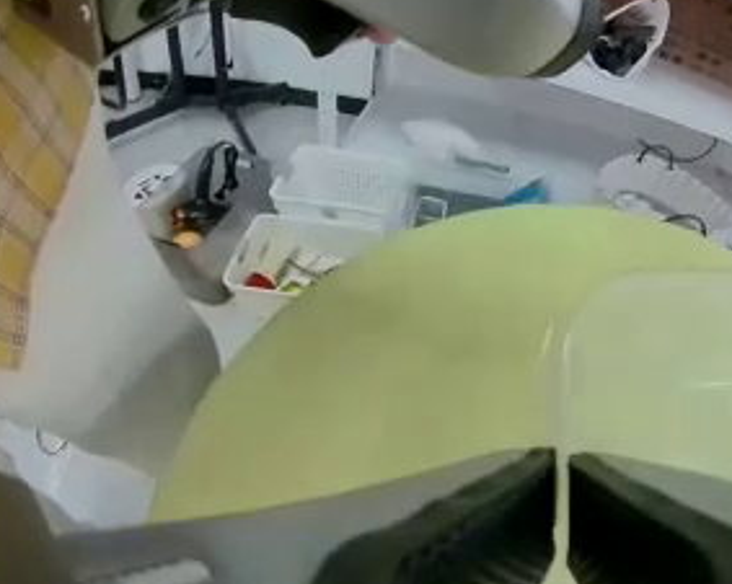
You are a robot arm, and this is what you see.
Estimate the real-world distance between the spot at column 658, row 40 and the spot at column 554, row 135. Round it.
The distance is about 0.7 metres.
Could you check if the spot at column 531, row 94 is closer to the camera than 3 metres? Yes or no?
yes
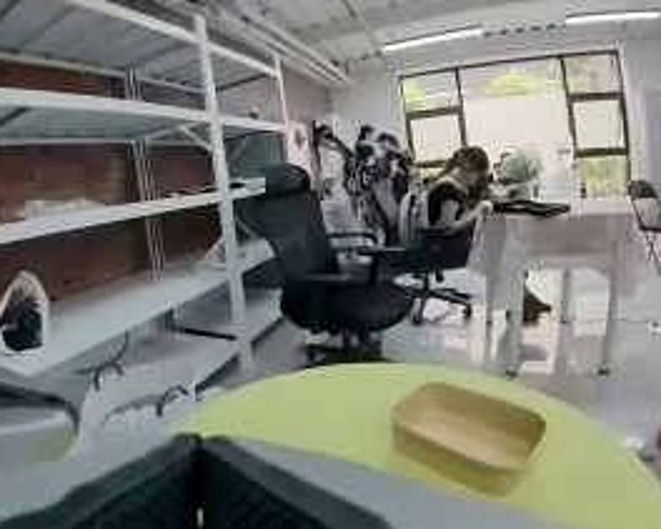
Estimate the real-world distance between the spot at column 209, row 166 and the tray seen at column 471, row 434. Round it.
The distance is about 2.8 metres.
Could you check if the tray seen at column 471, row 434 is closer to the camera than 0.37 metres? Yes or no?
no
